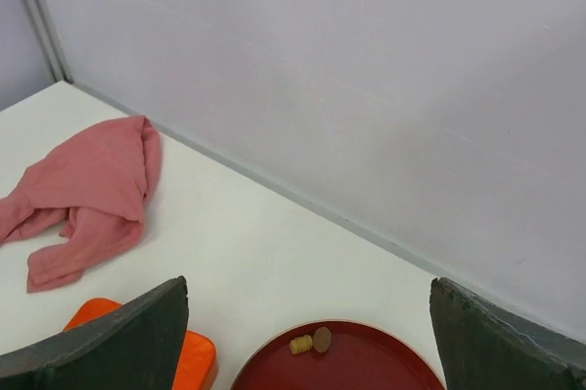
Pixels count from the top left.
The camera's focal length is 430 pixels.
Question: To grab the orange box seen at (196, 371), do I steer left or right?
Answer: left

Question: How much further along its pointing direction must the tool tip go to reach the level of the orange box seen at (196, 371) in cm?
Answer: 11.2 centimeters

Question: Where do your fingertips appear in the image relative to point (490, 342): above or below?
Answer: above

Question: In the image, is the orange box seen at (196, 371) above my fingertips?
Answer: no

